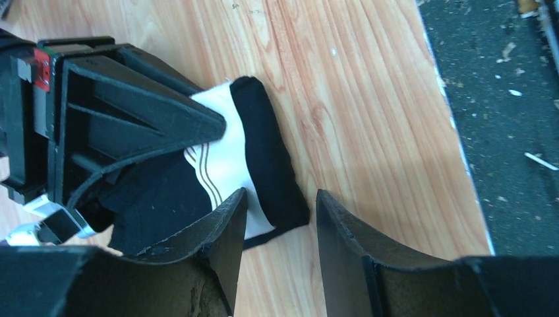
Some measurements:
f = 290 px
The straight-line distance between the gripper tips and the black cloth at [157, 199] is 11.4 cm.
